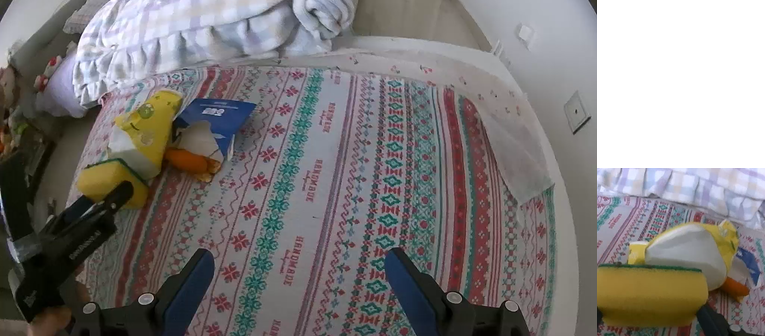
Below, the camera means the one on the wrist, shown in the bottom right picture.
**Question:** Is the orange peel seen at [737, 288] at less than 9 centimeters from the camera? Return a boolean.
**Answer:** False

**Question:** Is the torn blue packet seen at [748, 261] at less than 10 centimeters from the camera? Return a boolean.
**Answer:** False

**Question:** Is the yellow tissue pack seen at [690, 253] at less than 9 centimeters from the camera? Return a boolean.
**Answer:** False

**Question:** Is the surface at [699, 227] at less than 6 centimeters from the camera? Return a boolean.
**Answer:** False

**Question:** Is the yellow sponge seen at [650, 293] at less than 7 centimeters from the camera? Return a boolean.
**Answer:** False

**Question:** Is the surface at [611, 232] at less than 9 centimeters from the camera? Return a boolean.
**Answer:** False

